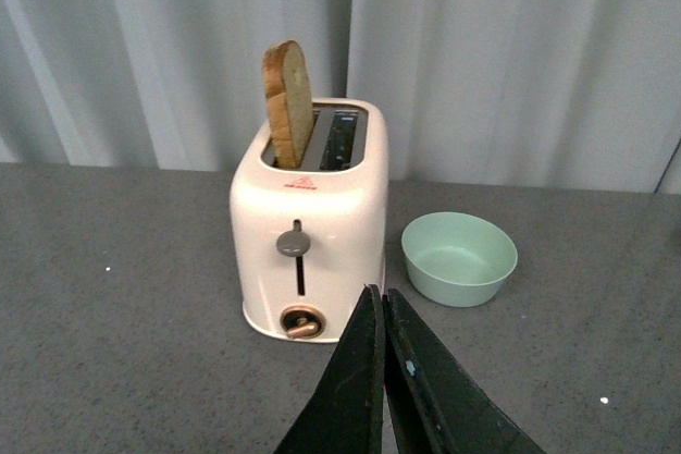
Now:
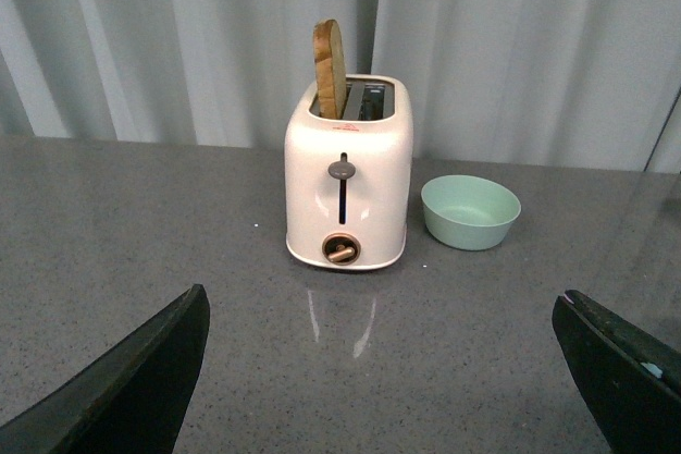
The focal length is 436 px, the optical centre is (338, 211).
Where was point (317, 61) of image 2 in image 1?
[268, 97]
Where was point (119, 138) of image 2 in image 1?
[71, 162]
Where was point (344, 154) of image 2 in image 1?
[297, 221]
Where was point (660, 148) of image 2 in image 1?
[674, 167]
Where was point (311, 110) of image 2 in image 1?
[263, 157]
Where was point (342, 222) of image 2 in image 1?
[301, 294]
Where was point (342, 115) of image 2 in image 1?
[302, 160]
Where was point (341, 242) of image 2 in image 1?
[301, 314]
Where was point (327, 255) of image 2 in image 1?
[287, 329]
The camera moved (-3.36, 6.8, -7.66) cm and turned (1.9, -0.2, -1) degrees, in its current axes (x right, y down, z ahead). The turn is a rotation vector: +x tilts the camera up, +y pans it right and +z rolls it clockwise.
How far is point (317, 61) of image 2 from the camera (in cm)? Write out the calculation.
Match in image 1: (268, 97)
Lens distortion: small
Without the rotation = (268, 97) rotated by (-1.9, 0.2, 1) degrees = (272, 111)
Shift in y = 111 - 61 = 50 px
Pixels from centre = 111 - 211 = -100 px
Depth = (focal length * move down - pixels from centre * move ahead) / shift = (436 * 6.8 - (-100) * (-7.66)) / 50 = (2964.8 - 766) / 50 = 2198.8 / 50 = 44.0 cm
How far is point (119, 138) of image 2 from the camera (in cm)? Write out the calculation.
Match in image 1: (71, 162)
Lens distortion: small
Without the rotation = (71, 162) rotated by (-1.9, 0.2, 1) degrees = (75, 172)
Shift in x = 75 - 119 = -44 px
Pixels from centre = 75 - 338 = -263 px
Depth = (focal length * move right - pixels from centre * move ahead) / shift = (436 * (-3.36) - (-263) * (-7.66)) / (-44) = (-1464.96 - 2014.58) / (-44) = -3479.54 / (-44) = 79.1 cm
